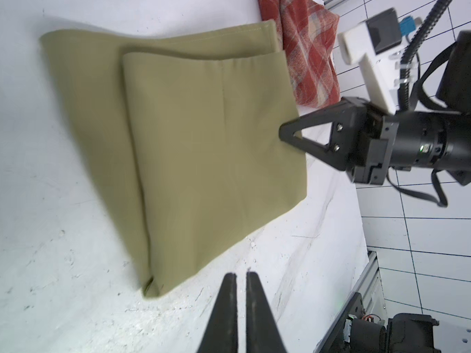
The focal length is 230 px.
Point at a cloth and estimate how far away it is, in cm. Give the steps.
Pixel: (177, 108)
Opposite edges: (89, 169), (291, 95)
Size in the image = √((291 - 89)² + (169 - 95)²) = 215 px
Actual size ≈ 20.7 cm
Distance = focal length × actual size / size in the image = 230 × 20.7 / 215 = 22.1 cm
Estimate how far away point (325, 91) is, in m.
0.484
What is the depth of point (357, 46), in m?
0.206
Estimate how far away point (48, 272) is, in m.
0.150
